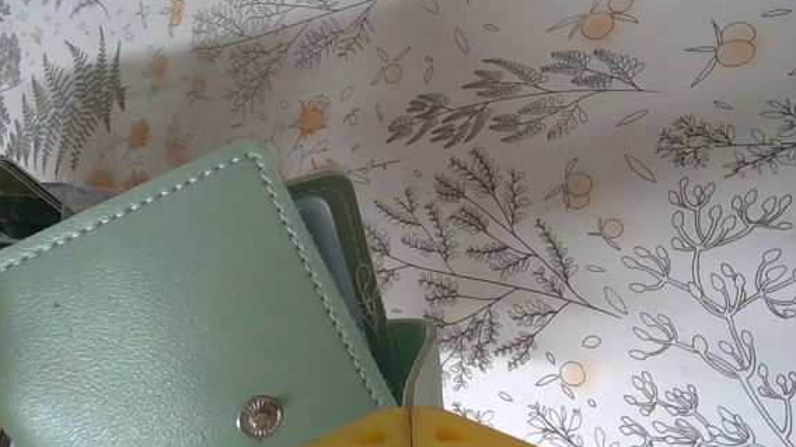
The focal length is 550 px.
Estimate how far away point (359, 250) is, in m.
0.122
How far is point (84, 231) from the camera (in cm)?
10.7
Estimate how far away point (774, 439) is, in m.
0.167
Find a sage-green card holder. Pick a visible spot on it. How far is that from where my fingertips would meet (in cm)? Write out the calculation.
Where the fingertips would meet: at (410, 433), depth ≈ 9.3 cm
Sage-green card holder: at (180, 301), depth ≈ 10.9 cm
Ahead = object depth - fingertip depth = 10.9 - 9.3 = 1.6 cm
Right of the fingertips ≈ -4.6 cm
Down from the fingertips ≈ -2.0 cm
Distance = sqrt(ahead^2 + right^2 + down^2) = sqrt(1.6^2 + (-4.6)^2 + (-2.0)^2) = 5.3 cm
